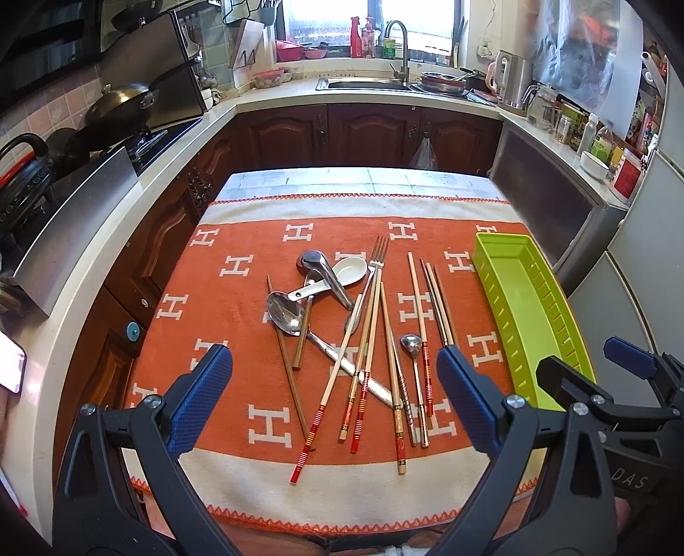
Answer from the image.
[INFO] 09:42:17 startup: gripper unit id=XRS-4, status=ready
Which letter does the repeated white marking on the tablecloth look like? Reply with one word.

H

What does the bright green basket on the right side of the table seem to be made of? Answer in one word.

Plastic

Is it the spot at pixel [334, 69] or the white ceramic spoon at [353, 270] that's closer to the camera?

white ceramic spoon at [353, 270]

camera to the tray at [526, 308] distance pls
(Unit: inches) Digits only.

12.4

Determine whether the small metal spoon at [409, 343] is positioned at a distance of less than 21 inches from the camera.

Yep

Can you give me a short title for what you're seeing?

Mixed utensils on a kitchen table

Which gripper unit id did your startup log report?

The log reported gripper unit id XRS-4.

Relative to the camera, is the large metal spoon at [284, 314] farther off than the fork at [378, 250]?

Nope

